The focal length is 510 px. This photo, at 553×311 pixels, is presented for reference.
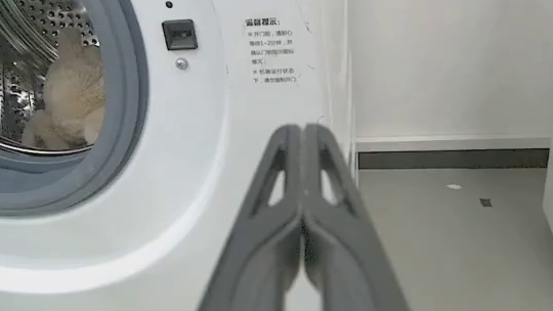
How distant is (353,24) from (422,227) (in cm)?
36.5

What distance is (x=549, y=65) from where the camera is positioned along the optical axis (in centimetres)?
82.7

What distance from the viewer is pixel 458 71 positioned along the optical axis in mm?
863

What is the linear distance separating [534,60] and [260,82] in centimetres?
67.0

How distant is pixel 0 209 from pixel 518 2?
776 mm

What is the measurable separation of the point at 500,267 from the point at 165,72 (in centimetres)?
61.7

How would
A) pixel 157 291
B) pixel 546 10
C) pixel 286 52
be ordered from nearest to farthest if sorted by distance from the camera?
pixel 286 52
pixel 157 291
pixel 546 10

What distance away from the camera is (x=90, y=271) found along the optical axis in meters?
0.503

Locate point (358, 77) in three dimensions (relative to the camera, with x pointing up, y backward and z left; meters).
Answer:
(0.142, -0.900, -0.150)

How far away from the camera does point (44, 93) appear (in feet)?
2.234

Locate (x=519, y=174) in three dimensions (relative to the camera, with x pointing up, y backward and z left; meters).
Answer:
(-0.036, -0.928, -0.454)

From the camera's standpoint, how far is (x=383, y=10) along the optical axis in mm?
829

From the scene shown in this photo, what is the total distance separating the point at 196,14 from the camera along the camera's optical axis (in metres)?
0.344

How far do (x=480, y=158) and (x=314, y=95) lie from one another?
701 millimetres

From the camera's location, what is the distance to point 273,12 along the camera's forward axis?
31.4 centimetres

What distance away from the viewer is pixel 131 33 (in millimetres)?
361

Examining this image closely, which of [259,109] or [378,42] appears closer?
[259,109]

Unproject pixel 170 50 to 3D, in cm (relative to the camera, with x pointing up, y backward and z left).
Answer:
(7.6, -36.2, 7.6)

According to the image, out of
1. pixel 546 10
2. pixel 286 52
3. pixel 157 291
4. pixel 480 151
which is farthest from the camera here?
pixel 480 151

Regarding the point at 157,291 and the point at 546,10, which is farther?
the point at 546,10

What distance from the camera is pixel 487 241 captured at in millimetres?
808

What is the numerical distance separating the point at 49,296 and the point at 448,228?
0.608 m
